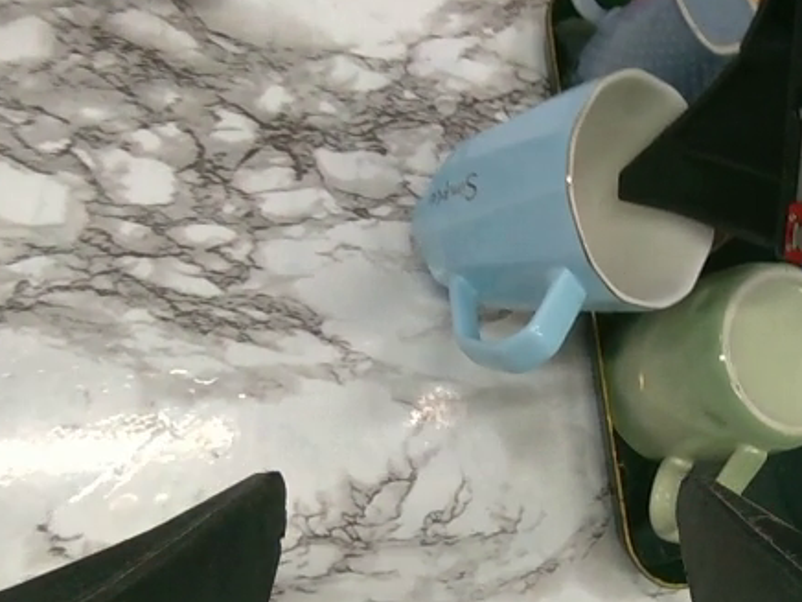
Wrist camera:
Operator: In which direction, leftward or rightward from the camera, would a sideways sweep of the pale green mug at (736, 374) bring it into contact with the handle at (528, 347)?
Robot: leftward
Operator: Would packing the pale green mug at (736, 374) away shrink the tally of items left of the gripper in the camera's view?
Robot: no
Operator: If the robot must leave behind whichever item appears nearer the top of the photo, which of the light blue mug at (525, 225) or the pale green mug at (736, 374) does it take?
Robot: the pale green mug
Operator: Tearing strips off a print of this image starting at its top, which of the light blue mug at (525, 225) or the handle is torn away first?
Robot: the light blue mug
